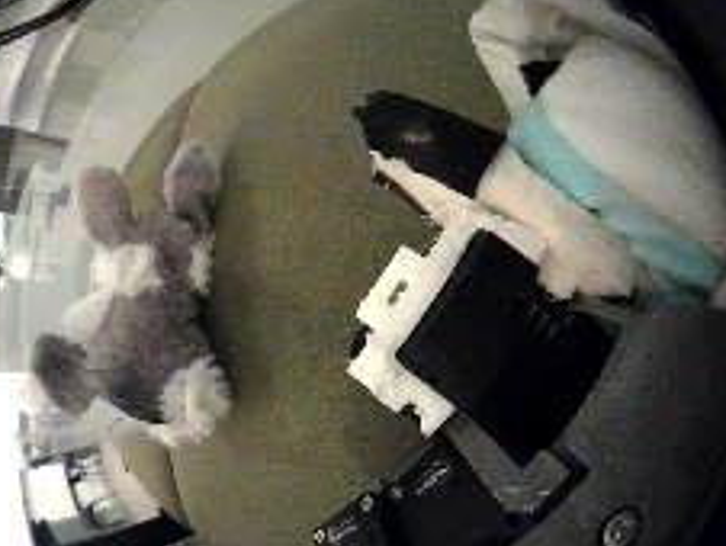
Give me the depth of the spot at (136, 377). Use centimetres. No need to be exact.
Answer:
I'd say 8 centimetres.
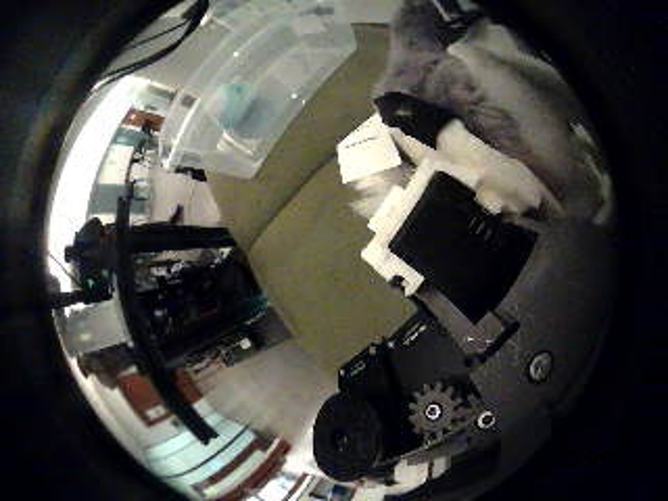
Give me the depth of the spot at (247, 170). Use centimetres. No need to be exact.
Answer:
I'd say 27 centimetres.
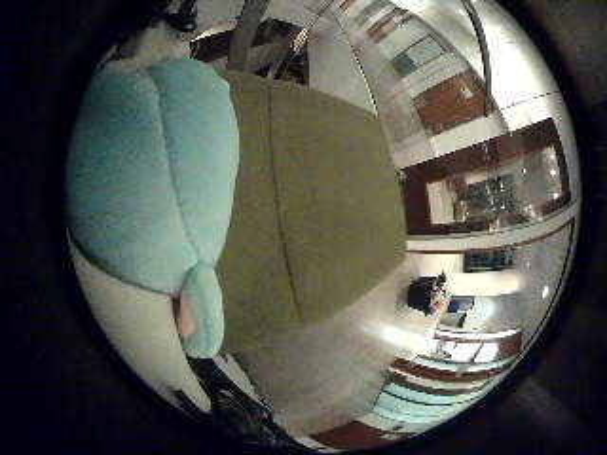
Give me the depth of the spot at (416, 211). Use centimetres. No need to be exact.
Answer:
I'd say 136 centimetres.
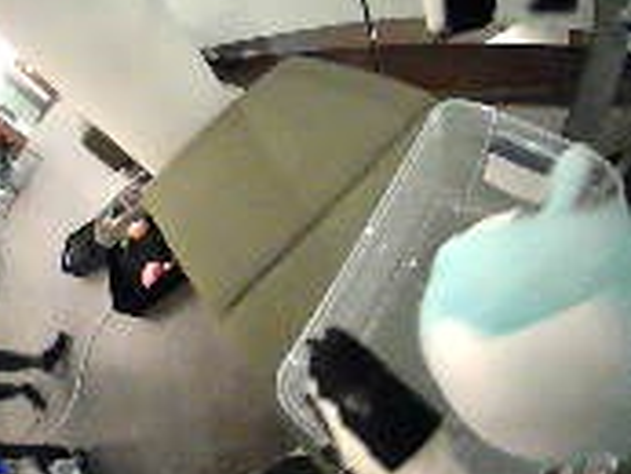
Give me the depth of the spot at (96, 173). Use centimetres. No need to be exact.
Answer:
I'd say 213 centimetres.
